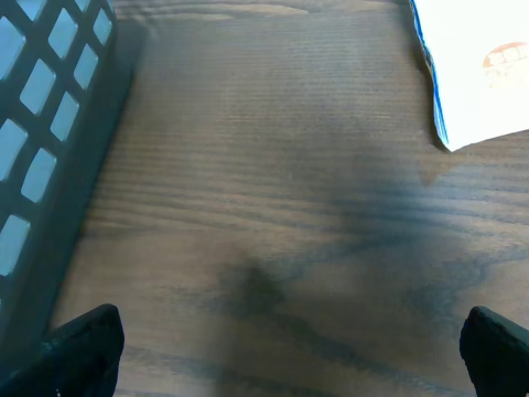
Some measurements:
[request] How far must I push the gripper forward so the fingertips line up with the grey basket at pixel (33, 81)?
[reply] 98 mm
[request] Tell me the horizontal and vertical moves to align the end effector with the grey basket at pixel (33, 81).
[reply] 116 mm to the left, then 49 mm up
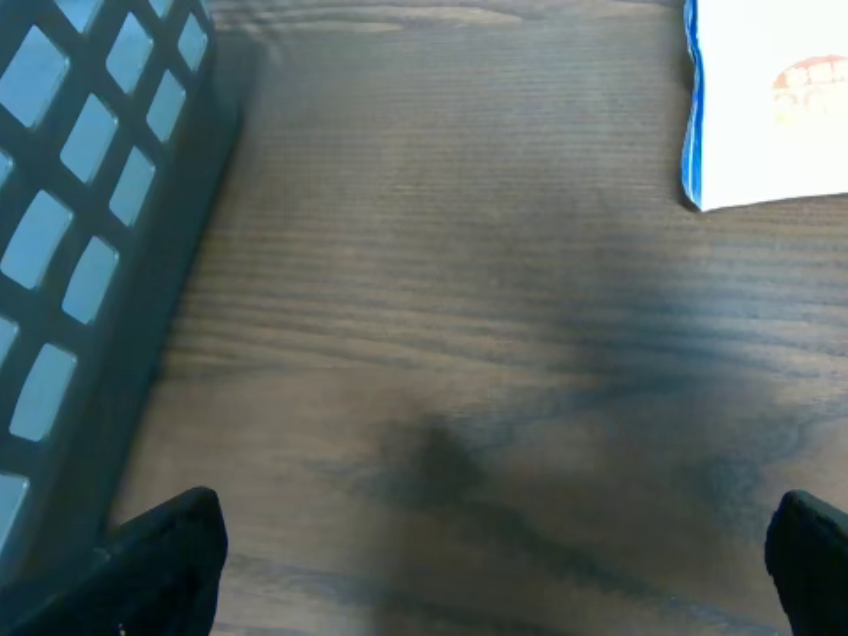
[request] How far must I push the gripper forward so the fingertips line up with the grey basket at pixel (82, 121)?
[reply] 99 mm
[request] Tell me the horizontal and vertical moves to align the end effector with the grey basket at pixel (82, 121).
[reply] 116 mm to the left, then 52 mm up
